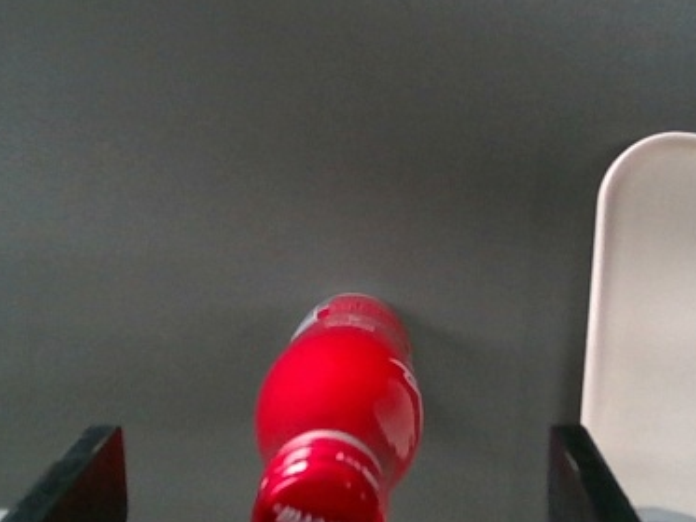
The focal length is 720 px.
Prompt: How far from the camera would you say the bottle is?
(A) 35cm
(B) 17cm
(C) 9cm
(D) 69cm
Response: (B) 17cm

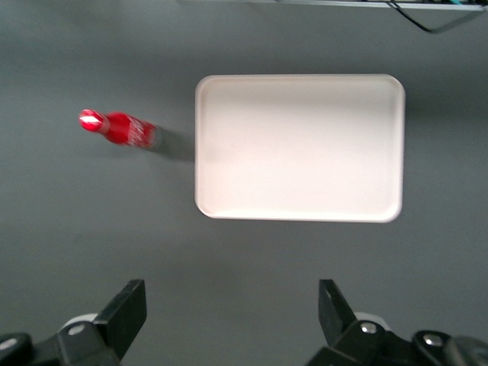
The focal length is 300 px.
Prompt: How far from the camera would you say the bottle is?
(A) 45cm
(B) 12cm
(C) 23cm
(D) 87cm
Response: (A) 45cm

